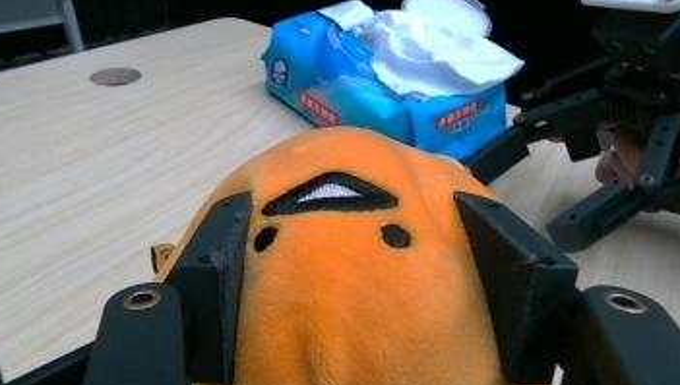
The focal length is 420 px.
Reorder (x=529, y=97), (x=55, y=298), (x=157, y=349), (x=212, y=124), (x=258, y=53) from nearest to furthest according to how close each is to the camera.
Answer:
1. (x=157, y=349)
2. (x=55, y=298)
3. (x=529, y=97)
4. (x=212, y=124)
5. (x=258, y=53)

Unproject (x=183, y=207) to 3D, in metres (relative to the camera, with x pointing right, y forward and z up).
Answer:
(-0.104, 0.272, -0.010)

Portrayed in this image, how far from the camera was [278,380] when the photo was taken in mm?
73

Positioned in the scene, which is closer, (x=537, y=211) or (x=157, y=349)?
(x=157, y=349)

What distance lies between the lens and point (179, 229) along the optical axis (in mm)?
255

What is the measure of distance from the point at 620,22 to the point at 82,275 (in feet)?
1.032

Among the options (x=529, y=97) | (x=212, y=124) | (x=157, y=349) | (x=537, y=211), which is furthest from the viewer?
(x=212, y=124)

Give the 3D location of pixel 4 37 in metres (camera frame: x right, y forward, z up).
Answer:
(-1.444, 1.714, 0.669)

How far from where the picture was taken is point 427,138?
299 millimetres

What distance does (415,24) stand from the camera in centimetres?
34.6

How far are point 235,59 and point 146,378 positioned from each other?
19.00 inches

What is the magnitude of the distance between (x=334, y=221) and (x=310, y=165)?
19mm

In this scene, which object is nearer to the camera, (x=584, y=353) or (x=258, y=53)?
(x=584, y=353)

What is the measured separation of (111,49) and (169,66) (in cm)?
9.1

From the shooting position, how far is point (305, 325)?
7.5 cm

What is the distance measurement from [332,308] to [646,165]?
0.197 meters

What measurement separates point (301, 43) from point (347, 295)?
32.7 cm

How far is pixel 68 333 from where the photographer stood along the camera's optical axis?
192mm

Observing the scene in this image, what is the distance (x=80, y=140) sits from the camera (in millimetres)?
320

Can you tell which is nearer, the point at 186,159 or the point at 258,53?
the point at 186,159

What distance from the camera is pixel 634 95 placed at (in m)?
0.237

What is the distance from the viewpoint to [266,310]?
0.078 metres

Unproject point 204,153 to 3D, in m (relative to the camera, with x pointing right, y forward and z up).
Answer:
(-0.106, 0.323, 0.030)
